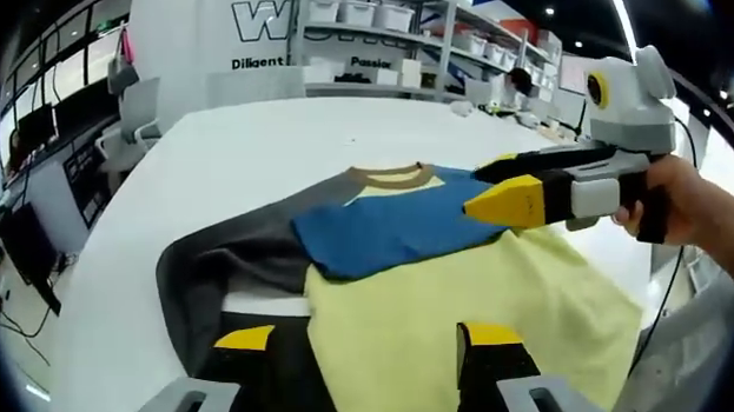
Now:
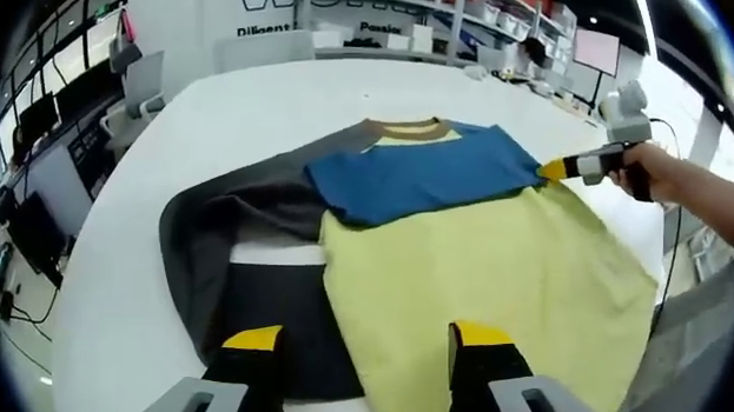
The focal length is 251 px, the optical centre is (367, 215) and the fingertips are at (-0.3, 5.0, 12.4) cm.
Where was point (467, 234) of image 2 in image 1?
[445, 284]
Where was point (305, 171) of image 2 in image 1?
[291, 225]
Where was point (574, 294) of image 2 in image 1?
[552, 333]
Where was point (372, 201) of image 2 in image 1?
[354, 255]
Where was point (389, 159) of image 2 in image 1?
[371, 211]
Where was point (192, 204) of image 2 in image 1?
[186, 256]
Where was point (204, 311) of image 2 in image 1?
[200, 356]
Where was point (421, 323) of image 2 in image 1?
[398, 370]
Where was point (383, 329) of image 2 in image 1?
[362, 375]
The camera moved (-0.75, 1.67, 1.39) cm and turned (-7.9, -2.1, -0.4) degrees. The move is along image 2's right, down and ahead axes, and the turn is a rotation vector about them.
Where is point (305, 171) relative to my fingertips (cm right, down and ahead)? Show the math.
In image 1: (291, 225)
Lens distortion: too large to triangulate
Depth by eye ≈ 22.8 cm
Right of the camera ≈ -5.8 cm
Down from the camera ≈ -4.2 cm
From the fingertips = (right, down, depth) − fingertips = (-5.8, -4.2, 22.8) − (-0.3, 5.0, 12.4) = (-5.5, -9.2, 10.4) cm
Between the fingers? no
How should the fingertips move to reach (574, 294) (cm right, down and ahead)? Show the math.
In image 1: (552, 333)
Lens distortion: too large to triangulate
Depth by eye ≈ 15.0 cm
Right of the camera ≈ 17.6 cm
Down from the camera ≈ 6.7 cm
From the fingertips = (right, down, depth) − fingertips = (17.6, 6.7, 15.0) − (-0.3, 5.0, 12.4) = (17.9, 1.7, 2.6) cm
Between the fingers? no
